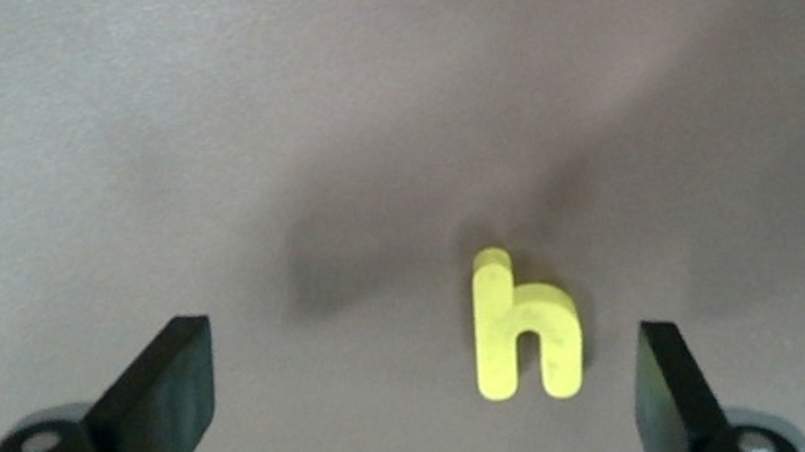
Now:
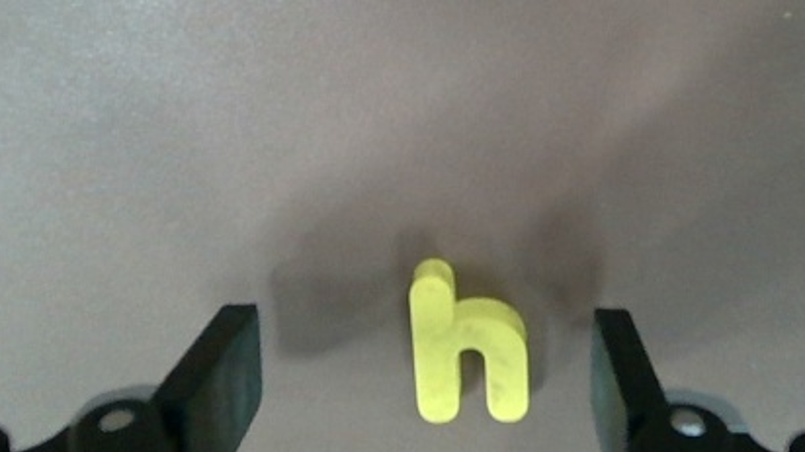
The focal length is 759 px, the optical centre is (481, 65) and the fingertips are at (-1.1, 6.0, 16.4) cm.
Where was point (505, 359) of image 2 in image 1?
[560, 339]
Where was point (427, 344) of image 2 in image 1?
[488, 328]
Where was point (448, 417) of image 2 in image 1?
[507, 395]
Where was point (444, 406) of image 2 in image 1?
[503, 384]
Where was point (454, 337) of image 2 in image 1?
[513, 320]
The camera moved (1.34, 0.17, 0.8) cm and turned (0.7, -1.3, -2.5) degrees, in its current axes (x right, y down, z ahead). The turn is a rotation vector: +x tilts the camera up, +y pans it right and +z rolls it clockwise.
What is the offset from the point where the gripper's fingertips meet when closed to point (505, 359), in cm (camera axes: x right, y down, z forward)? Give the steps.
In image 1: (560, 339)
Lens distortion: small
Corrected for the turn = (560, 339) rotated by (-0.7, 1.3, 2.5) degrees = (566, 354)
Disparity in x = 566 - 505 = 61 px
Pixels from centre = 566 - 481 = 85 px
Depth = (focal length * move right - pixels from centre * move ahead) / disparity = (759 * 1.34 - 85 * 0.8) / 61 = (1017.06 - 68) / 61 = 949.06 / 61 = 15.6 cm
Right of the camera = (x - centre x) * depth / focal length = (505 - 481) * 15.6 / 759 = 0.5 cm
Down from the camera = (y - centre y) * depth / focal length = (359 - 65) * 15.6 / 759 = 6.0 cm
From the fingertips = (right, down, depth) - fingertips = (0.5, 6.0, 15.6) - (-1.1, 6.0, 16.4) = (1.6, 0.0, -0.8) cm
Between the fingers? yes
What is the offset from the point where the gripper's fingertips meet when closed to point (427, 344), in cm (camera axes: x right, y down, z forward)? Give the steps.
In image 1: (488, 328)
Lens distortion: small
Corrected for the turn = (488, 328) rotated by (-0.7, 1.3, 2.5) degrees = (494, 339)
Disparity in x = 494 - 427 = 67 px
Pixels from centre = 494 - 481 = 13 px
Depth = (focal length * move right - pixels from centre * move ahead) / disparity = (759 * 1.34 - 13 * 0.8) / 67 = (1017.06 - 10.4) / 67 = 1006.66 / 67 = 15.0 cm
Right of the camera = (x - centre x) * depth / focal length = (427 - 481) * 15.0 / 759 = -1.1 cm
Down from the camera = (y - centre y) * depth / focal length = (344 - 65) * 15.0 / 759 = 5.5 cm
From the fingertips = (right, down, depth) - fingertips = (-1.1, 5.5, 15.0) - (-1.1, 6.0, 16.4) = (0.0, -0.5, -1.4) cm
Between the fingers? yes
